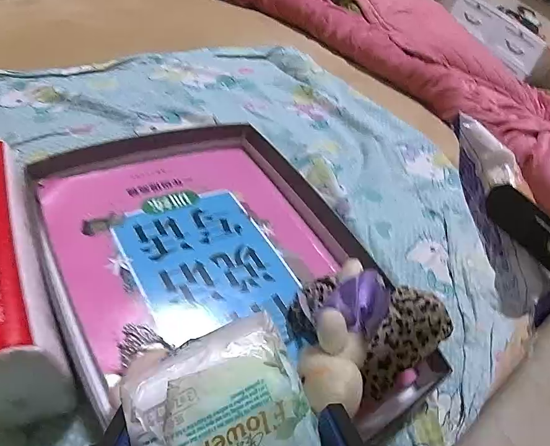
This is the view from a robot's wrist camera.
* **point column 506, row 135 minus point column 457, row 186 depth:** 14.2 centimetres
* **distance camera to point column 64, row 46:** 52.9 centimetres
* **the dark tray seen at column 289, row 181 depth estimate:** 36.1 centimetres
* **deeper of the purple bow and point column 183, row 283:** Point column 183, row 283
